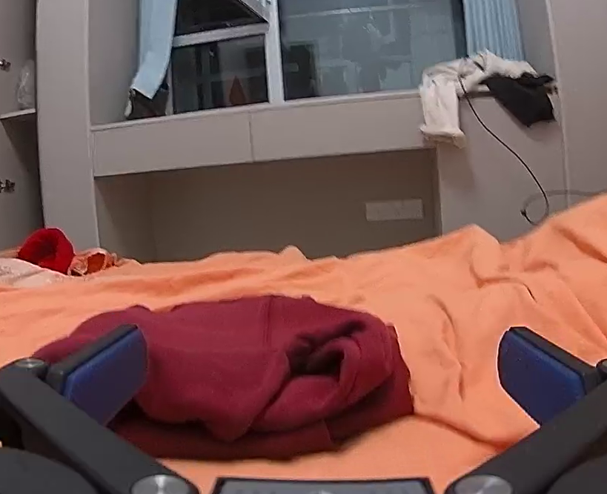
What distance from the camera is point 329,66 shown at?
274.5cm

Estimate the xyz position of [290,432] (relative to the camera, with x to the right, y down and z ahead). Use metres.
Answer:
(-0.008, 0.105, 0.299)

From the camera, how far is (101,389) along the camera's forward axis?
0.11m

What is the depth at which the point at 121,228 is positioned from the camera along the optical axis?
233.5 centimetres

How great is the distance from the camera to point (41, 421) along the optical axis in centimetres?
7.2

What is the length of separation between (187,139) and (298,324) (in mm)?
1714

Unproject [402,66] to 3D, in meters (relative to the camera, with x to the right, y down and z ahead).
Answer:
(0.510, -0.932, 2.707)

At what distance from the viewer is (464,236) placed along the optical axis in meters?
0.74

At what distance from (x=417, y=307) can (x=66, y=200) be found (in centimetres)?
198.4

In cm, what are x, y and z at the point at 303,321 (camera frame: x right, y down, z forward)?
(0.0, 6.4, 46.7)

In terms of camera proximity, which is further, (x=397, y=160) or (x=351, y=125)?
(x=397, y=160)

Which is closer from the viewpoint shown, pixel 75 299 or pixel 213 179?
pixel 75 299

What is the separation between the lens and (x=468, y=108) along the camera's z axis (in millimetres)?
1844

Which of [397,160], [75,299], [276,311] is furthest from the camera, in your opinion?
[397,160]

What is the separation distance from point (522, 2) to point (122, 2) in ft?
5.99

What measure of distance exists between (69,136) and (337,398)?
213.9cm

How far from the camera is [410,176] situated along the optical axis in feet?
8.03

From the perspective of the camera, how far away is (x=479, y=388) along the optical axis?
0.37 m

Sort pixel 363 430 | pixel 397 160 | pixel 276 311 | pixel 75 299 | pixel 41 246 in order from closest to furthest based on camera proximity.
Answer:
1. pixel 363 430
2. pixel 276 311
3. pixel 75 299
4. pixel 41 246
5. pixel 397 160

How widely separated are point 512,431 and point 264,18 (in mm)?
2582

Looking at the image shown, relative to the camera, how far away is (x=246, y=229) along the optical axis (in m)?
2.60

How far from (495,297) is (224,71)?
2.55 meters

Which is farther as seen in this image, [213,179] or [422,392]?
[213,179]
